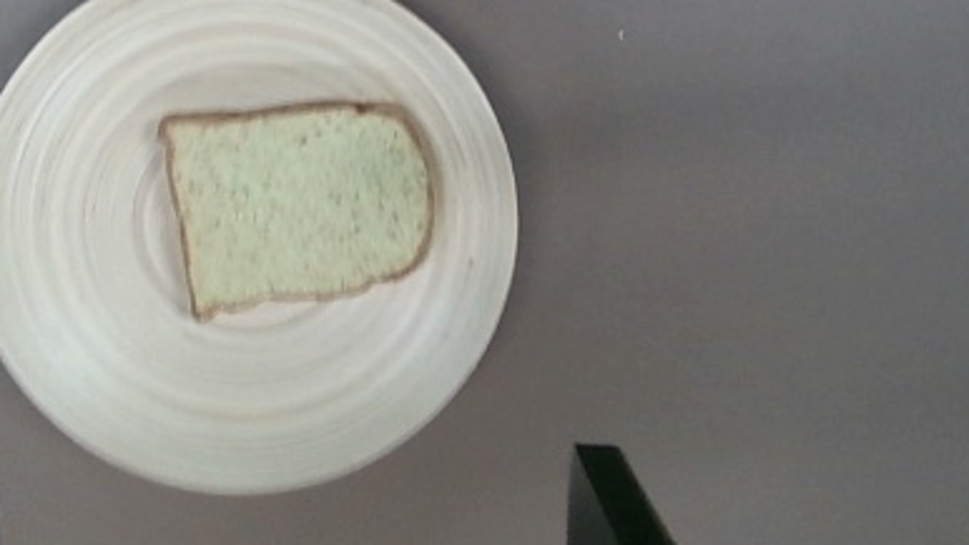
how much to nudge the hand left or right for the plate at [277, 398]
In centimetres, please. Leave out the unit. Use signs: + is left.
+3.0
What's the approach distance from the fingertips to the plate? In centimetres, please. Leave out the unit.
39.9
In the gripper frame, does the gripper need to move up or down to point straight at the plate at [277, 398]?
down
